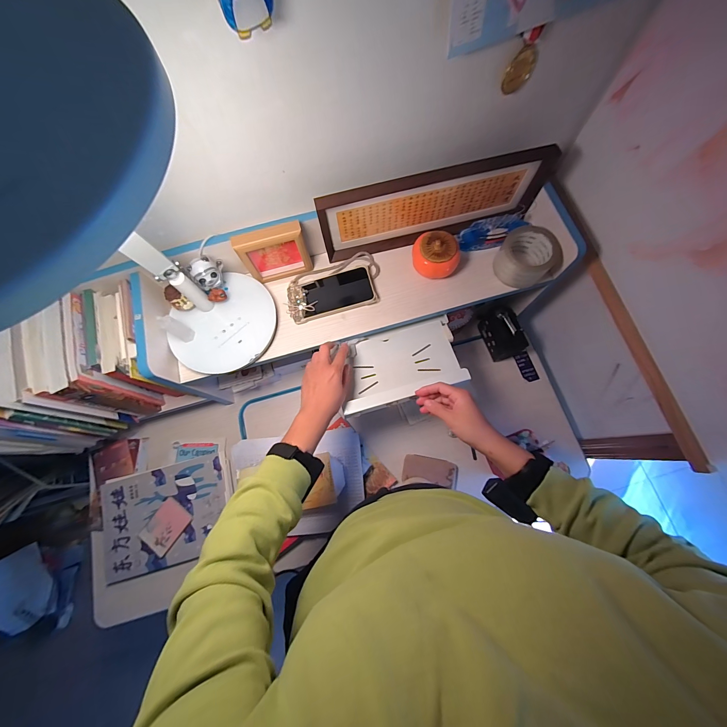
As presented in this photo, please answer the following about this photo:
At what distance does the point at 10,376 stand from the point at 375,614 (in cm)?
60.6

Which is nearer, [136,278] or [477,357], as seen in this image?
[136,278]

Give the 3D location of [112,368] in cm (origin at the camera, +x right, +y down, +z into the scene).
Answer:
(-41.3, 0.9, 50.8)

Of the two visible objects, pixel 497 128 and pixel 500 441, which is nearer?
pixel 500 441

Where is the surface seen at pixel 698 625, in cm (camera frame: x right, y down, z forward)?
(19.9, 15.5, 18.3)

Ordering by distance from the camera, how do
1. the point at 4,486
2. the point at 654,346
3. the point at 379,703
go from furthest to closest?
the point at 4,486
the point at 654,346
the point at 379,703

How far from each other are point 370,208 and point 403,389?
32.9cm

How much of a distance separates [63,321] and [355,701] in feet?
2.122

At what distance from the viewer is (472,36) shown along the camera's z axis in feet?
1.188

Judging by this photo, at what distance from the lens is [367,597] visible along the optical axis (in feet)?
0.789

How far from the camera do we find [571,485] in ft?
1.299

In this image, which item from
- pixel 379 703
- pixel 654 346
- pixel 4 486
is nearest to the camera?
pixel 379 703

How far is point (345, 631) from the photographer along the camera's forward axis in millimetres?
217

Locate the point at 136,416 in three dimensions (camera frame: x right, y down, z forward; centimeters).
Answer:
(-50.5, 11.9, 68.9)

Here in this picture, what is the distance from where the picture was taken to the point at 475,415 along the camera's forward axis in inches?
18.19

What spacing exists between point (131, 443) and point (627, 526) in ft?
3.184

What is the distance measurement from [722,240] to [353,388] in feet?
1.818

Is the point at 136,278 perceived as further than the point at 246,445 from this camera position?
No

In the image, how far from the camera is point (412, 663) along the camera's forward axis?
188 millimetres

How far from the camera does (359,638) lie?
208 millimetres

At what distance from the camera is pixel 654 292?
500mm

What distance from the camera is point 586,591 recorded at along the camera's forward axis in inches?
8.40

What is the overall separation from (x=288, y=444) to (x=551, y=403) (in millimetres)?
652
